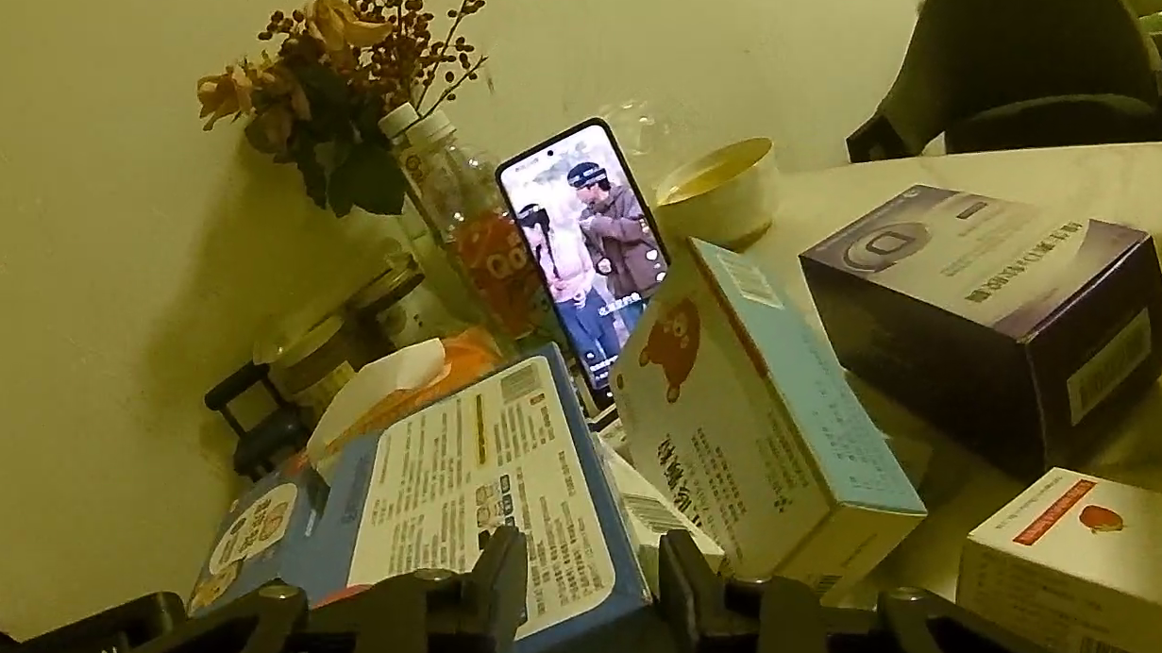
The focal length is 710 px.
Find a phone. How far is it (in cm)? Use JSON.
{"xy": [572, 195], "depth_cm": 39.8}
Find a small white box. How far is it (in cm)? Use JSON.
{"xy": [1143, 587], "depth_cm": 12.3}
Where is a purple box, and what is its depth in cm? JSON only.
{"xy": [1018, 323], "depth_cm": 19.3}
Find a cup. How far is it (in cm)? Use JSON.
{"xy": [718, 199], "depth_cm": 52.0}
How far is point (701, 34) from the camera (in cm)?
85.8
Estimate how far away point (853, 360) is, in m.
0.32
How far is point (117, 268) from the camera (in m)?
0.56
